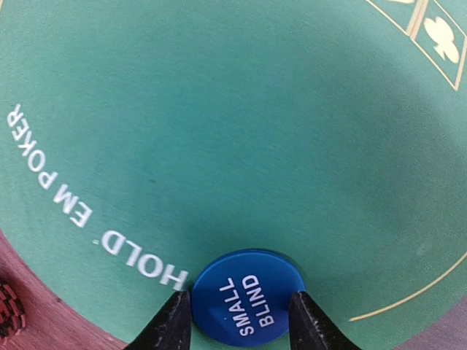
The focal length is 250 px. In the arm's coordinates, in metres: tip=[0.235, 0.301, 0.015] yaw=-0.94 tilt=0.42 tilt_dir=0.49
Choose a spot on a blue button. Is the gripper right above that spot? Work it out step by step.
Blue button: at (242, 293)
Going straight down, the gripper lands at: (241, 305)
Offset right in the picture ≈ 0.000 m
Offset up in the picture ≈ 0.007 m
Picture right, in the arm's axes = (cos(yaw), sin(yaw)) = (cos(-0.94), sin(-0.94)) = (0.590, -0.808)
Picture up, in the arm's axes = (-sin(yaw), cos(yaw)) = (0.808, 0.590)
Move = offset right * picture right + offset up * picture up = 0.000 * (0.590, -0.808) + 0.007 * (0.808, 0.590) = (0.006, 0.004) m
Goal = tip + move = (0.235, 0.301) + (0.006, 0.004) = (0.241, 0.305) m
Length of the move = sqrt(0.006^2 + 0.004^2) = 0.007 m
Lined up (within 0.02 m)? 0.007 < 0.02, so yes
